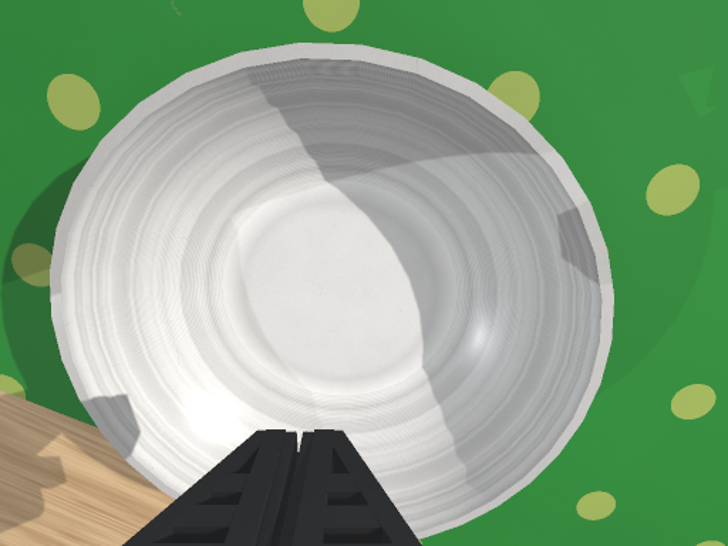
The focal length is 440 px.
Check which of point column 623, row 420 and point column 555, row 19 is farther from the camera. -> Point column 623, row 420.
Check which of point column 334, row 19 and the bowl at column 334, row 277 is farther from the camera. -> The bowl at column 334, row 277.
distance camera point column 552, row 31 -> Roughly 126 millimeters.
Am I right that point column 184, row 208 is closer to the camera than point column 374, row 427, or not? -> Yes.
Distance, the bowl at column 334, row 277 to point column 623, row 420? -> Roughly 125 millimeters.
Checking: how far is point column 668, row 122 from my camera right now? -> Roughly 134 millimeters.
